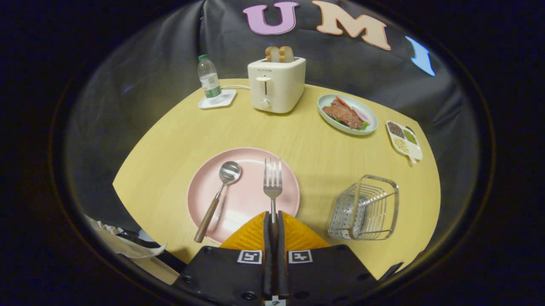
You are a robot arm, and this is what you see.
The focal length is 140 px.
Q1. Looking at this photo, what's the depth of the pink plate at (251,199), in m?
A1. roughly 0.239m

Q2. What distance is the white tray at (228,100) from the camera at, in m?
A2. roughly 0.436m

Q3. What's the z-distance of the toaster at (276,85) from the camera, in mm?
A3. roughly 287mm

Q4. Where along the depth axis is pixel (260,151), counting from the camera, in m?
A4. roughly 0.274m

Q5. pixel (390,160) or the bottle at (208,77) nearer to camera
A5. pixel (390,160)

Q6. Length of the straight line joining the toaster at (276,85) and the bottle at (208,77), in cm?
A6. roughly 24.2cm

